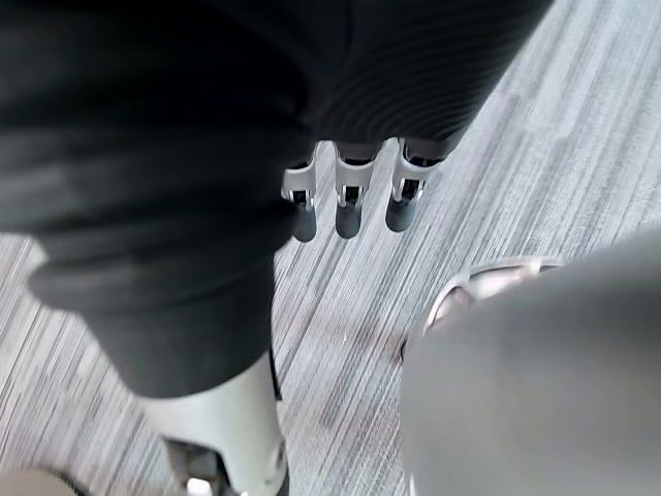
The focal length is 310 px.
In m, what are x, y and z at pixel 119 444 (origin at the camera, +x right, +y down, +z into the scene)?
(-0.447, 0.403, 0.683)

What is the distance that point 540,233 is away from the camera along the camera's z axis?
1.589 feet

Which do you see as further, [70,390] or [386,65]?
[70,390]

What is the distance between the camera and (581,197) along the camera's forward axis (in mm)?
474

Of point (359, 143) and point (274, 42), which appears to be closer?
point (274, 42)

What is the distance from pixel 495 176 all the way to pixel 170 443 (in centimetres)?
57.9

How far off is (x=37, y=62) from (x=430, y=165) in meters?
0.119

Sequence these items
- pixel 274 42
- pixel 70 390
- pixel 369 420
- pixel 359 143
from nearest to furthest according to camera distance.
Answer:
pixel 274 42, pixel 359 143, pixel 369 420, pixel 70 390

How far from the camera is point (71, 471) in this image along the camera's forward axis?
72.1cm

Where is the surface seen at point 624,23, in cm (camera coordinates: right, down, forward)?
(48.9, -38.6, 48.7)

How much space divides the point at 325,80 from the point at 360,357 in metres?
0.525

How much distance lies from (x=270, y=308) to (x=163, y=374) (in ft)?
0.084

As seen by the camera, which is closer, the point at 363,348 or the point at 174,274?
the point at 174,274

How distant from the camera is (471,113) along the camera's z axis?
8.4 centimetres

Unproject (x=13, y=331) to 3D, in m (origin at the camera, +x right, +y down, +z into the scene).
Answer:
(-0.877, 0.199, 0.876)

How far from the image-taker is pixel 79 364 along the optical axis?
762mm

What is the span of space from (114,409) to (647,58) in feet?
3.922

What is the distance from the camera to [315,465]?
539 mm

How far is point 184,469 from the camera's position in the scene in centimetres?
6.7

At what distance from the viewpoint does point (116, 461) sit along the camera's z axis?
67.9 centimetres

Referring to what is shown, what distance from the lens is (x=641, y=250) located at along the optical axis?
135 millimetres

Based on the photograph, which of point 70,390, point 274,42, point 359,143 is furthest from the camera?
point 70,390

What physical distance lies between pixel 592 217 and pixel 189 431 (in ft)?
1.956
